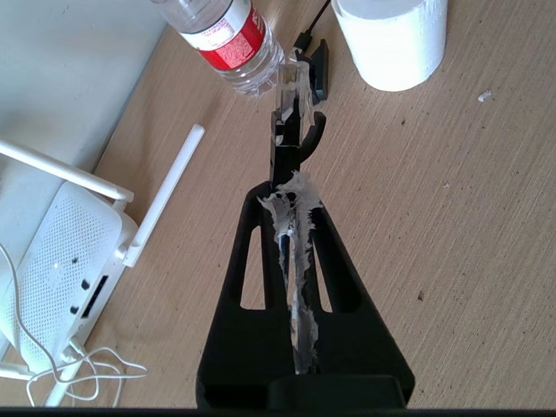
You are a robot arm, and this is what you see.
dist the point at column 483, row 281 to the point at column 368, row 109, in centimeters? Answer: approx. 17.7 centimeters
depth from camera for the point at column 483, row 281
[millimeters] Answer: approx. 299 millimeters
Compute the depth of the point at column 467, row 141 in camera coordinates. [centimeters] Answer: approx. 32.3 centimeters
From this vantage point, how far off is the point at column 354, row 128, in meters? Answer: approx. 0.359 meters
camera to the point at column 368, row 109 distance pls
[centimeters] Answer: approx. 35.9 centimeters
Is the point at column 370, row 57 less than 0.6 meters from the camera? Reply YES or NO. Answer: YES
